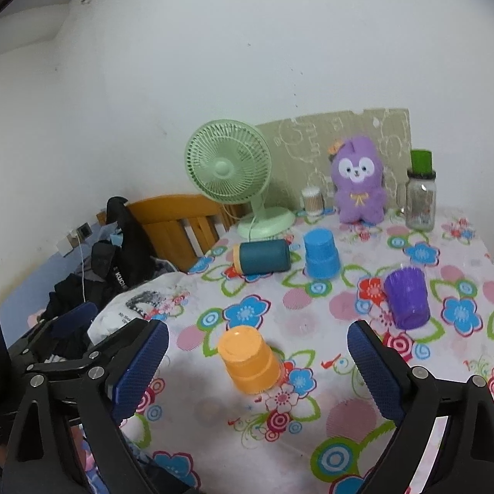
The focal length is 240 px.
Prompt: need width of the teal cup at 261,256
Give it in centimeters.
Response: approximately 7.0 cm

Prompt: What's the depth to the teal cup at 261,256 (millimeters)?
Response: approximately 474 mm

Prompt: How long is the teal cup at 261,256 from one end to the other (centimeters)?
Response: approximately 11.5 cm

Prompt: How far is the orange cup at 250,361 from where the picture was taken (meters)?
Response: approximately 0.242 m

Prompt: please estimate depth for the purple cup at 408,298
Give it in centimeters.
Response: approximately 27.2 cm

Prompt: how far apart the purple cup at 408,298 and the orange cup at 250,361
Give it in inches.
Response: approximately 8.7 in

